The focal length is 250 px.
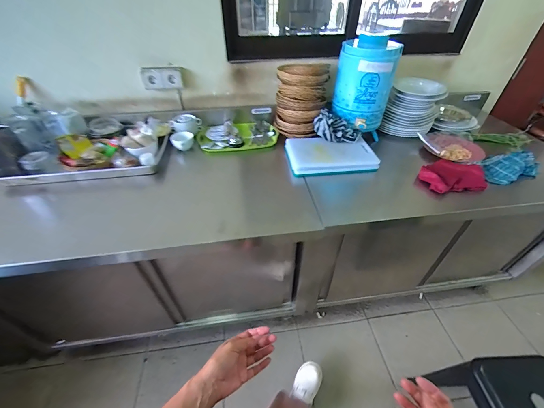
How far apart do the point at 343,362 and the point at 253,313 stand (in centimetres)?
48.5

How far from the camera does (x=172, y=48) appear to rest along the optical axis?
118.1 cm

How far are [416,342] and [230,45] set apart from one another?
5.525 ft

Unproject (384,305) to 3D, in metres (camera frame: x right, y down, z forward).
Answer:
(0.639, 0.574, 1.394)

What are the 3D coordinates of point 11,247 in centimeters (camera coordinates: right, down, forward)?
(-109.4, 18.1, 103.4)

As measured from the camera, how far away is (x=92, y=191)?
3.378 feet

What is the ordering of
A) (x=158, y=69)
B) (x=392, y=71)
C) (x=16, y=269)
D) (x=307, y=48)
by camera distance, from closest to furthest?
1. (x=16, y=269)
2. (x=392, y=71)
3. (x=158, y=69)
4. (x=307, y=48)

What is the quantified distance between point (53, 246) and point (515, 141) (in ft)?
7.207

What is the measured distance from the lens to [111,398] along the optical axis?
1.172m

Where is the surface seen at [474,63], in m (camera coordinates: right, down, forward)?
(1.040, -0.720, 1.264)

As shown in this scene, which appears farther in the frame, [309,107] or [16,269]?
[309,107]

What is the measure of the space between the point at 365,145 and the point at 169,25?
1029mm

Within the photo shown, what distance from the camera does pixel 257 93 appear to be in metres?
1.289

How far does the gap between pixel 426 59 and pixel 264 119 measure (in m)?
0.885

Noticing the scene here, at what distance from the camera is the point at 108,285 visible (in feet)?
4.825

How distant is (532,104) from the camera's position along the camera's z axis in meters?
1.390

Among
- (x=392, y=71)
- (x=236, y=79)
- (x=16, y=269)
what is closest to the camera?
(x=16, y=269)

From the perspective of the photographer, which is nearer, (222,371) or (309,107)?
(222,371)

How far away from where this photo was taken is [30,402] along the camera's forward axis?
1.142 metres

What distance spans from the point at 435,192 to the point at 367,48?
61.2 centimetres

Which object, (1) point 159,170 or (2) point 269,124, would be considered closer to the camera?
(1) point 159,170

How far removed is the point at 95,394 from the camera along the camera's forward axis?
3.855 ft

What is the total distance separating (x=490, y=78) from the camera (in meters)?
1.299
